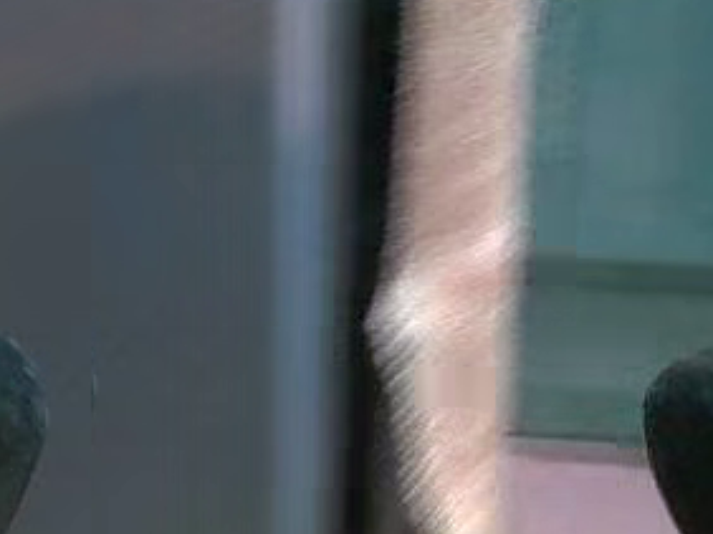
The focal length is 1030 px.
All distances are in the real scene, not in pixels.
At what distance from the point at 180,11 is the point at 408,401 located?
0.092 metres

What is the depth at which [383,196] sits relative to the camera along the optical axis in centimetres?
21.2

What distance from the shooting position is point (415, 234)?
0.213 m

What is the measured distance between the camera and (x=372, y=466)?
234 mm

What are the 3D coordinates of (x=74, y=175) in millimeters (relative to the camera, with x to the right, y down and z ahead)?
(-59, -19, 213)

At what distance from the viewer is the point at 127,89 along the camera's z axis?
205 millimetres

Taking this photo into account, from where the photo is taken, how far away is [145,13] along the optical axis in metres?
0.199

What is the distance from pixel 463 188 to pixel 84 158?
0.258ft

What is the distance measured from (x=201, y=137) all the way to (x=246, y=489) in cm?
8.6

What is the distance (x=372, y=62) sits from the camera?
0.201 m

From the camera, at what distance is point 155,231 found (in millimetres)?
217

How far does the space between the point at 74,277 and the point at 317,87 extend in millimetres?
68

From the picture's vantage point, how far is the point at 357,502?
0.783 ft

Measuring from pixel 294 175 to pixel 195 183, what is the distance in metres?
0.021

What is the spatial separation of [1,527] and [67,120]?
13.3 centimetres

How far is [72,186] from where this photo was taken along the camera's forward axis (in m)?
0.214

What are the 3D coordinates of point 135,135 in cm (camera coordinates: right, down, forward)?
(-4.6, -2.7, 20.9)

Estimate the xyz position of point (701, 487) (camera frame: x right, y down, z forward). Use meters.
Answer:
(0.031, 0.020, 0.095)
